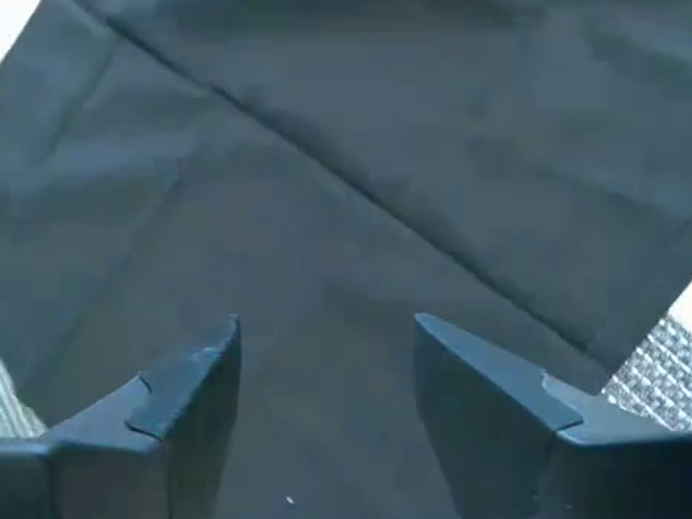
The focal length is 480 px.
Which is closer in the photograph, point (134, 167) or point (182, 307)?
point (182, 307)

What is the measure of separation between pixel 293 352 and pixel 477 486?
0.584 ft

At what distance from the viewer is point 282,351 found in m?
0.25

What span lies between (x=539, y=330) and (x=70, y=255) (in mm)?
285

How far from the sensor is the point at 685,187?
8.57 inches

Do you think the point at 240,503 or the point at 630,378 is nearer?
the point at 630,378

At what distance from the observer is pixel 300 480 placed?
23.9 cm

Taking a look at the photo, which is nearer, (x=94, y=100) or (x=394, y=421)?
(x=394, y=421)

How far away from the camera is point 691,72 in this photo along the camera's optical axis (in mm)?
225

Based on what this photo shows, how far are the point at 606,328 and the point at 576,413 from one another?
168 mm

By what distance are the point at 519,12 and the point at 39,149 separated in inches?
12.84

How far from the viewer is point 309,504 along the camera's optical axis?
23.6cm

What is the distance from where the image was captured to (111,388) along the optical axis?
0.28 metres

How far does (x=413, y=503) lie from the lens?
0.22m

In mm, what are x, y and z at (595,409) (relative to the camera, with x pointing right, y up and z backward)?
(33, -20, -69)

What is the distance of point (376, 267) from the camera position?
0.812 feet

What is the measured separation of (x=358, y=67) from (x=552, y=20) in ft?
0.32

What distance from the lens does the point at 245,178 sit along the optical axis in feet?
0.91

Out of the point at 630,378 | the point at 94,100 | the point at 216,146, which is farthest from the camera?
the point at 94,100

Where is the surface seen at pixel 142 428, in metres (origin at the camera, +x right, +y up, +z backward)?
(-0.025, -0.021, -0.058)

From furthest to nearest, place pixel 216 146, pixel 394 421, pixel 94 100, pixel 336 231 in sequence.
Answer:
pixel 94 100 > pixel 216 146 > pixel 336 231 > pixel 394 421

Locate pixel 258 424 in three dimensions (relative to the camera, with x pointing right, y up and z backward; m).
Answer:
(-0.046, -0.086, -0.250)

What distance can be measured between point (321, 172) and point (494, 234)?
94mm
